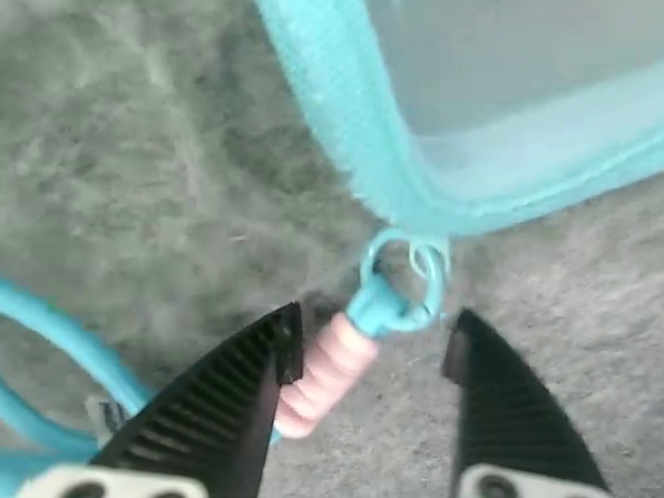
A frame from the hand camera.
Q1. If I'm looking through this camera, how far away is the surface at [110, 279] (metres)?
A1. Approximately 0.124 metres.

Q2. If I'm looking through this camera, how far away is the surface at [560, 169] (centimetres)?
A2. Roughly 11.8 centimetres.

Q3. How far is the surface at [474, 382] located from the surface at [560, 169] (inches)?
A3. Just about 2.2 inches.

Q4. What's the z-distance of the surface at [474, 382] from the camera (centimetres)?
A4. Maybe 10.1 centimetres.

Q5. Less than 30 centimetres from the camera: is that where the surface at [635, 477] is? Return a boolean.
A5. True

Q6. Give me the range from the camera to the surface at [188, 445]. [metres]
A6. The depth is 0.085 metres.

